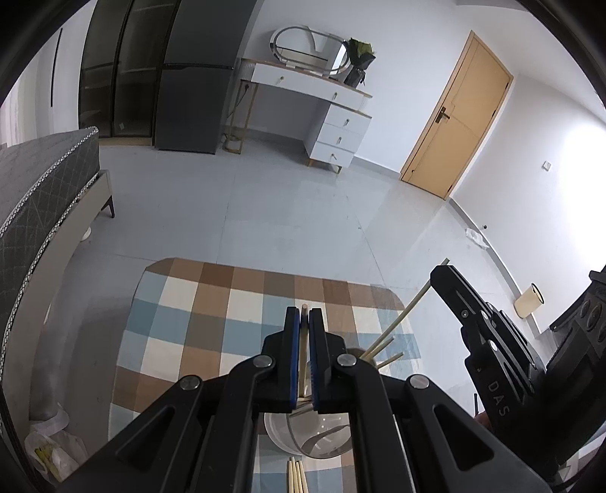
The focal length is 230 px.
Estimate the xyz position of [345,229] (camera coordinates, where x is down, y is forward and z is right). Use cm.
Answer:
(-16.7, 132.4, 25.3)

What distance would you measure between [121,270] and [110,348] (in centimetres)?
31.0

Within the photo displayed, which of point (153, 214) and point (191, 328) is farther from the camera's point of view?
point (153, 214)

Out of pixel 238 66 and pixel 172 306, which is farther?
pixel 238 66

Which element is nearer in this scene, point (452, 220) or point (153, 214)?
point (153, 214)

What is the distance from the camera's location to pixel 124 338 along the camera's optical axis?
0.919 feet

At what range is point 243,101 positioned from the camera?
156.7cm

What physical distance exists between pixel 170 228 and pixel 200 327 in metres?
0.739

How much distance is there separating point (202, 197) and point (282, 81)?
89.6 cm

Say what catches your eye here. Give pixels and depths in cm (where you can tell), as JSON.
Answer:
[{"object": "holder", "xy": [306, 432]}, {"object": "checked table", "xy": [212, 325], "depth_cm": 35.8}]

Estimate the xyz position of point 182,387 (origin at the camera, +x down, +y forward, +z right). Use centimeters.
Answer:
(3.9, 5.6, -3.6)

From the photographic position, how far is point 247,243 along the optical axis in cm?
100.4

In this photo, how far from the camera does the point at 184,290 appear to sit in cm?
38.1

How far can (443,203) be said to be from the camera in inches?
101.15

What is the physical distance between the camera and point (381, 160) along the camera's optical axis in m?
2.237

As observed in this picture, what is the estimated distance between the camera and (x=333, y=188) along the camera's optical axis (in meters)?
1.648

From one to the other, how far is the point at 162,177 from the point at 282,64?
4.202ft

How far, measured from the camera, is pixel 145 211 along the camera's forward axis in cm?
92.2
